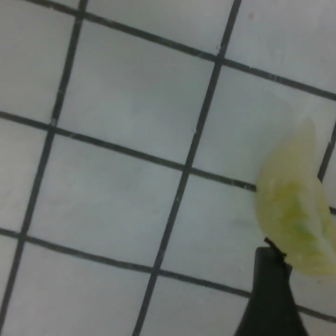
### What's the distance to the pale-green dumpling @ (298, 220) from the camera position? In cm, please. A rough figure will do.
Its depth is about 15 cm.

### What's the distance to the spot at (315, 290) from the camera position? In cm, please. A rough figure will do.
Its depth is about 16 cm.

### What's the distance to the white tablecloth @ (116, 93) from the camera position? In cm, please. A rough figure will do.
Its depth is about 14 cm.

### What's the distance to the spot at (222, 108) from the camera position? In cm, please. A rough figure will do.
Its depth is about 15 cm.

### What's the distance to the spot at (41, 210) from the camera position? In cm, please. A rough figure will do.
Its depth is about 15 cm.

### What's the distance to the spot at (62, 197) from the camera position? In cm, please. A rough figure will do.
Its depth is about 15 cm.

